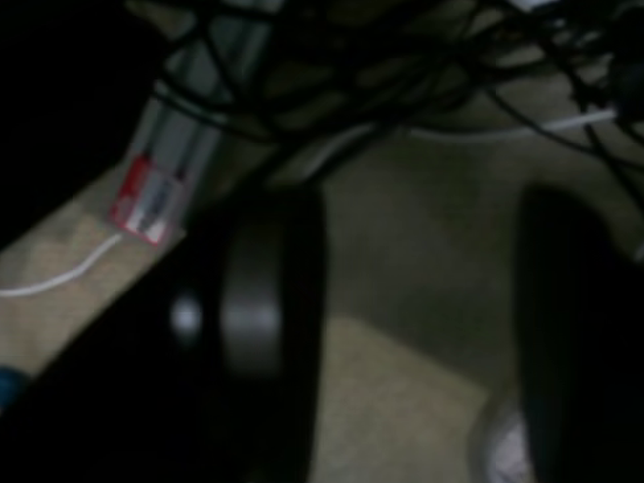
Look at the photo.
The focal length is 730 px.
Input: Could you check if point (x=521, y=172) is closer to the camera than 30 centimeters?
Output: no
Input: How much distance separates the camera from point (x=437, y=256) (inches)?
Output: 30.2 inches
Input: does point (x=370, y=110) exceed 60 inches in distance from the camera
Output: no
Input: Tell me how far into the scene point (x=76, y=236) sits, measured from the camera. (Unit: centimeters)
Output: 81.4 centimeters
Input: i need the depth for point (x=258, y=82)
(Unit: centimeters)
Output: 70.1 centimeters
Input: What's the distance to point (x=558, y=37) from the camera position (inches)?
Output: 23.5 inches
